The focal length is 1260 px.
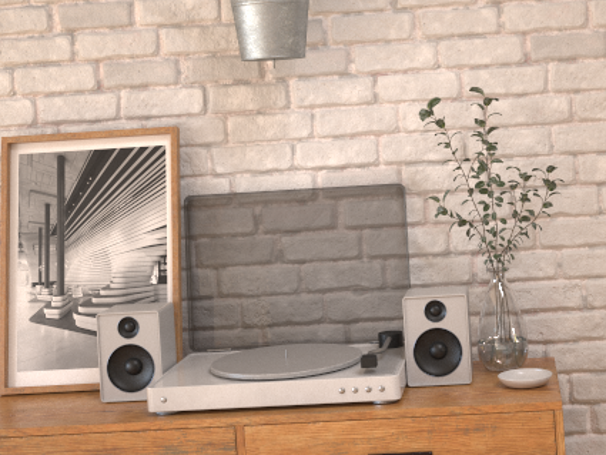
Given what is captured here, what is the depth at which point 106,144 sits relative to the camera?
2980mm

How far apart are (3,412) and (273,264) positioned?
2.14 feet

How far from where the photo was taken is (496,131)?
2870 mm

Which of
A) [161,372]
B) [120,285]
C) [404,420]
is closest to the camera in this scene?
[404,420]

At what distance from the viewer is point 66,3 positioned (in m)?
3.00

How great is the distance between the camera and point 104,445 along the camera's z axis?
2.60m

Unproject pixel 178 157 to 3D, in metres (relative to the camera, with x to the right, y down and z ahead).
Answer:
(-0.28, -0.16, 2.94)

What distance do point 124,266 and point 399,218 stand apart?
0.63 meters

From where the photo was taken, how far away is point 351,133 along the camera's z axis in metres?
2.93

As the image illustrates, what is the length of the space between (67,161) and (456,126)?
0.90 metres

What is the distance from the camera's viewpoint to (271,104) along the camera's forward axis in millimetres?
2950

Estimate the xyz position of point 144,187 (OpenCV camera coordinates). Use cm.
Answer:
(-36, -9, 296)

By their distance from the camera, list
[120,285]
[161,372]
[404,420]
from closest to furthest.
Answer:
[404,420]
[161,372]
[120,285]

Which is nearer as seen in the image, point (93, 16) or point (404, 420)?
point (404, 420)

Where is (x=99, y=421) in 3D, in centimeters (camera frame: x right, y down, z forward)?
(-40, 38, 263)

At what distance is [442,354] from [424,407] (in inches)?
7.9

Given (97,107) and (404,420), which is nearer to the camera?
(404,420)

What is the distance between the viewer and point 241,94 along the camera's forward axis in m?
2.96

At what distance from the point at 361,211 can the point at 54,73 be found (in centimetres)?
79

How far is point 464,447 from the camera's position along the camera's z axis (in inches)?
98.0

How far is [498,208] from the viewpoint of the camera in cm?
289

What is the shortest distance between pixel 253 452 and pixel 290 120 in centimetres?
79

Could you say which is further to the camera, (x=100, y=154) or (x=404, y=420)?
(x=100, y=154)
